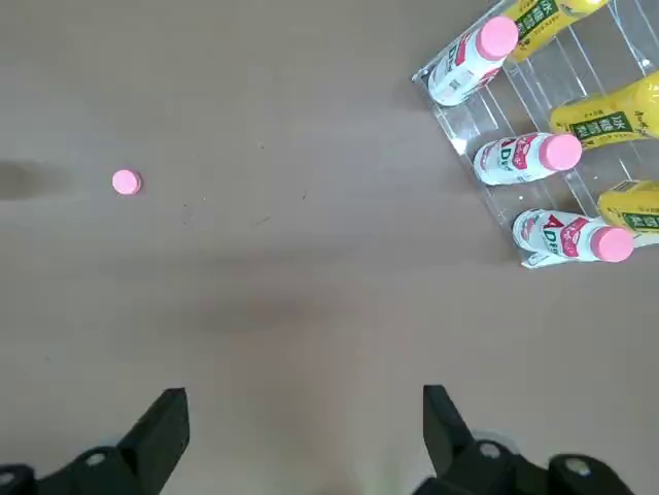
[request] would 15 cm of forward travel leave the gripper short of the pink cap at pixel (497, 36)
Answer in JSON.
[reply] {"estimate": true}
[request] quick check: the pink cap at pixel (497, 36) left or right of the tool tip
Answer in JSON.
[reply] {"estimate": "right"}
